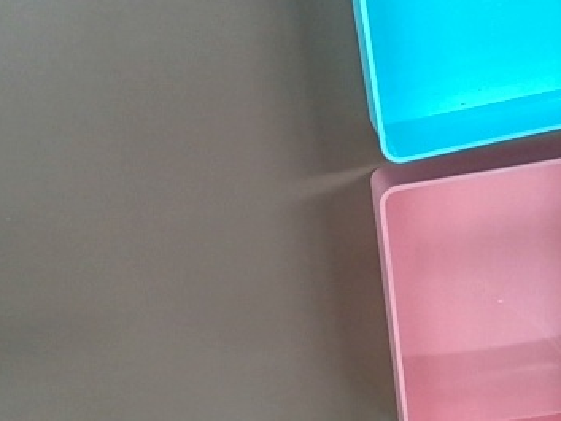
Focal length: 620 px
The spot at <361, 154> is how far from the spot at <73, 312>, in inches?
That's roughly 12.8 in.
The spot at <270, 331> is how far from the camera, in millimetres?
Maybe 624 mm.
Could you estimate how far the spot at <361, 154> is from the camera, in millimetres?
It's 574 mm away.
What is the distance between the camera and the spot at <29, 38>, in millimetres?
532 mm.
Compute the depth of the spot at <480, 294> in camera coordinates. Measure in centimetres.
Looks like 61.9 cm.
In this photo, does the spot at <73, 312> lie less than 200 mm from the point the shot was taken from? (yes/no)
No
